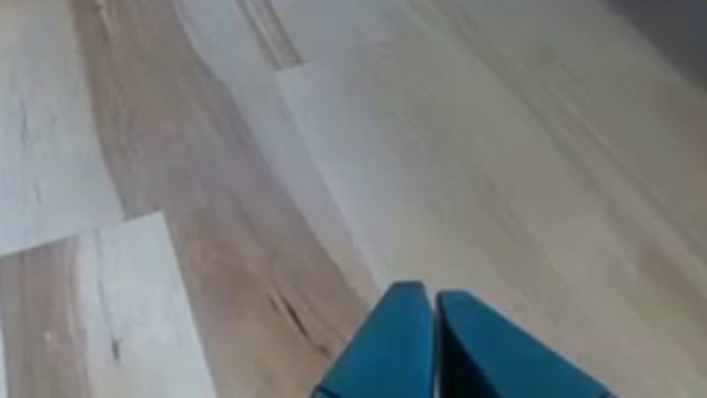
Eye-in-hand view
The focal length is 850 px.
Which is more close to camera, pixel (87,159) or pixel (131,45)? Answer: pixel (87,159)
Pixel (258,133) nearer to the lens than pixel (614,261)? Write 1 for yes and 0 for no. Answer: 0
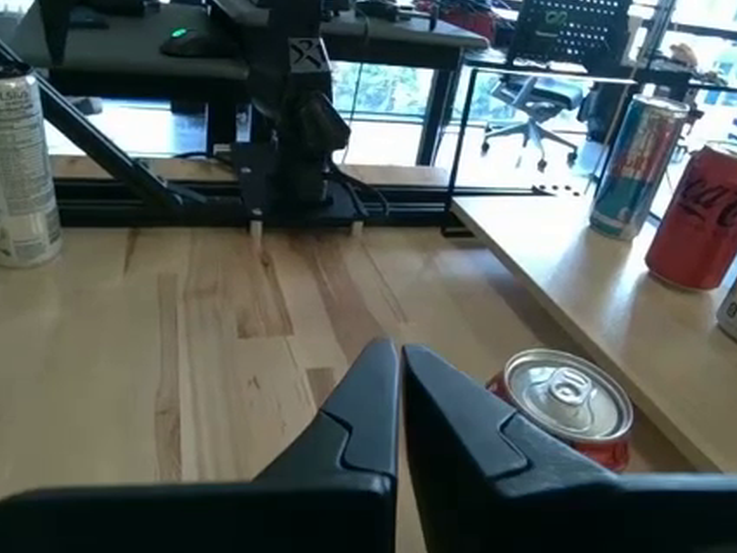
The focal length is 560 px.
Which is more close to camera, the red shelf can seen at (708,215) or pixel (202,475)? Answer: pixel (202,475)
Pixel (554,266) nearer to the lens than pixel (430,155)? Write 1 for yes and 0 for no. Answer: 1
